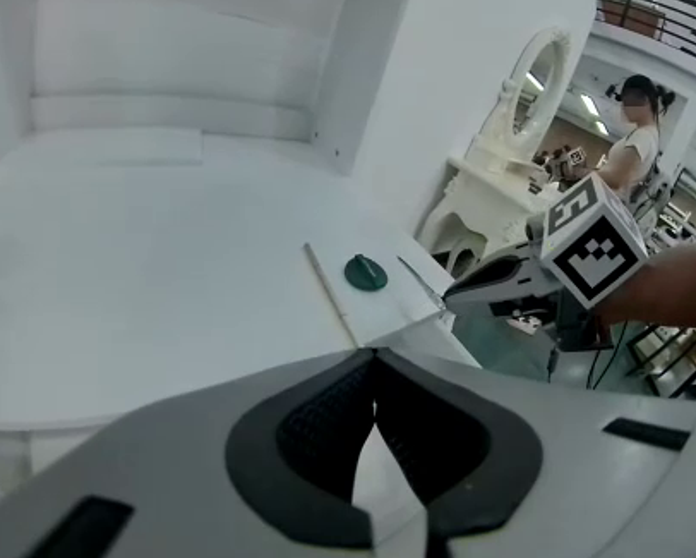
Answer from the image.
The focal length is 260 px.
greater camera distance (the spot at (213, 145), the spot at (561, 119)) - the spot at (561, 119)
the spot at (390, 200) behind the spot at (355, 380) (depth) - 943 millimeters
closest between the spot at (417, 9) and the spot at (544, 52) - the spot at (417, 9)
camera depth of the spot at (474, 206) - 1021 millimeters
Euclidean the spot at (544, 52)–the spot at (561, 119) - 3892 millimeters
